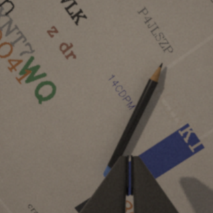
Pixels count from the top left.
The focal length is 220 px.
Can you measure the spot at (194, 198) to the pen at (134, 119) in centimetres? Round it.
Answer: 8 centimeters.
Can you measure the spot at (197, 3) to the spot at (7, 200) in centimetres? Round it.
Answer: 22 centimeters.
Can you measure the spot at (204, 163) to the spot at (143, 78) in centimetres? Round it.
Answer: 8 centimeters.
